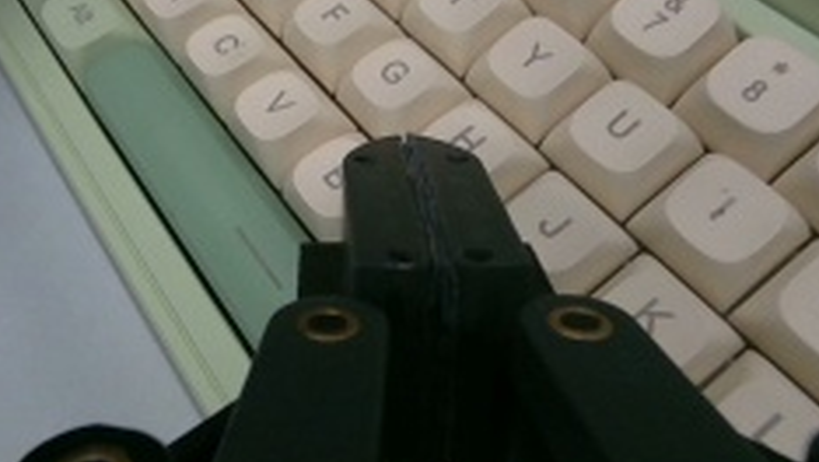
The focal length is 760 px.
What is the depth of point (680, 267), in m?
0.108
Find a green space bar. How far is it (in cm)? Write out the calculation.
Pixel: (232, 225)
Opposite edges: (160, 206), (241, 152)
Size in the image = sqrt((241 - 160)^2 + (206 - 152)^2) = 97 px
Real size: about 1.7 cm
Distance from the camera = focal length * real size / size in the image = 760 * 1.7 / 97 = 13.3 cm
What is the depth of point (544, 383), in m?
0.060
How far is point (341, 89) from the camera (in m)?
0.136
